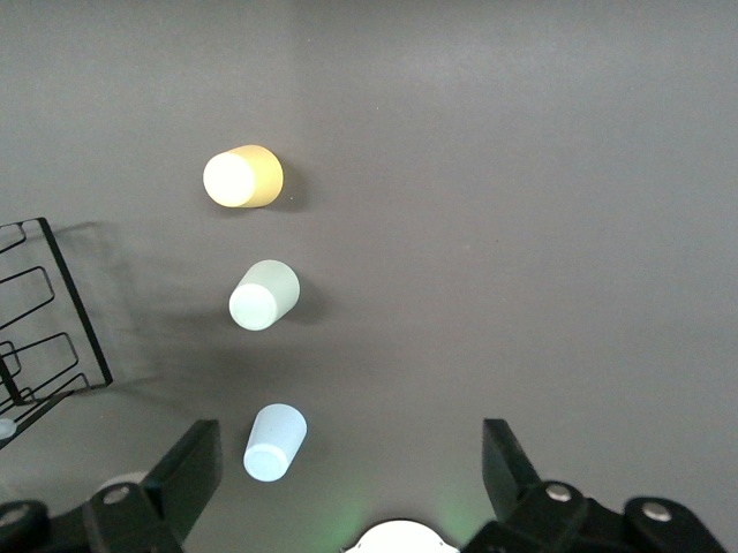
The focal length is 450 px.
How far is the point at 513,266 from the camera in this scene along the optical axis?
575mm

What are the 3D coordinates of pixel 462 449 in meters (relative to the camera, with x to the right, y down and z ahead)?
(0.133, 0.251, 0.650)

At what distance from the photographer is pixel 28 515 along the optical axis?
3.94 inches

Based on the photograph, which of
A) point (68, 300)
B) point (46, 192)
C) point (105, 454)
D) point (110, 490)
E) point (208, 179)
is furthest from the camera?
point (105, 454)

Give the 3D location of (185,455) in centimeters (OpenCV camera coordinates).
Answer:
(-5.4, 5.1, 12.7)

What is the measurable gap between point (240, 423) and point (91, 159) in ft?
1.33

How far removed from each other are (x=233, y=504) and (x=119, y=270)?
1.299 ft

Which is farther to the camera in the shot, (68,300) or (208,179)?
(68,300)

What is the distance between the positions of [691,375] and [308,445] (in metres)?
0.55

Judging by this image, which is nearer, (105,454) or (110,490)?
(110,490)

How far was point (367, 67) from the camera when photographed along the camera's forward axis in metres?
0.52

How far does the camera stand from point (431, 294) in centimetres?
58.9

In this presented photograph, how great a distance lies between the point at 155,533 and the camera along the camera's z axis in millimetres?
88

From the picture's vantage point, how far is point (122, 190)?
0.56 m

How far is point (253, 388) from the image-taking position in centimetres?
63.5

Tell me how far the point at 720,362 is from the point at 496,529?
2.249ft

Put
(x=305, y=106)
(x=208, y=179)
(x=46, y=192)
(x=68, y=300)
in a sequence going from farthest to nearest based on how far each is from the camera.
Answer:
(x=68, y=300)
(x=46, y=192)
(x=305, y=106)
(x=208, y=179)

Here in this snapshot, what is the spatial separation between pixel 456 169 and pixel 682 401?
0.46m

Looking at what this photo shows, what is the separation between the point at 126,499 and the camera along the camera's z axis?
0.11 m

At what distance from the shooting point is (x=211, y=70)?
20.57 inches

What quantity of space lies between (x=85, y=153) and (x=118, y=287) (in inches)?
6.91

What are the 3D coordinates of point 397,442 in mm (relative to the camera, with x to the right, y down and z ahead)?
(37, 241, 651)

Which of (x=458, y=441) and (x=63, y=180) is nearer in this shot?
(x=63, y=180)
